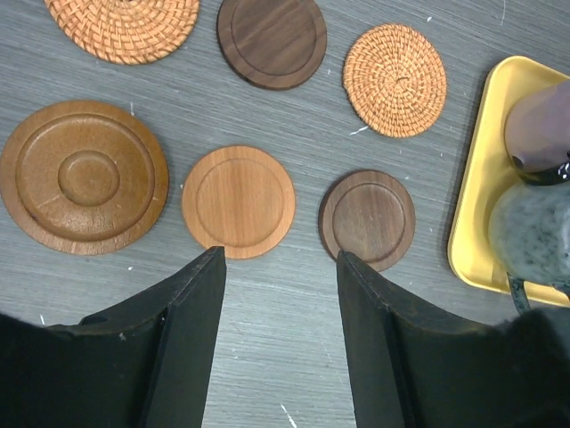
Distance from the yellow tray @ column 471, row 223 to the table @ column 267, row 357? 22.5 centimeters.
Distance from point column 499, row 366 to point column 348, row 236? 25.8 centimeters.
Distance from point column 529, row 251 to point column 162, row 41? 32.9 centimeters.
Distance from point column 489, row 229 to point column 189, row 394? 31.3 centimeters.
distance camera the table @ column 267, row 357 29.1 centimeters.
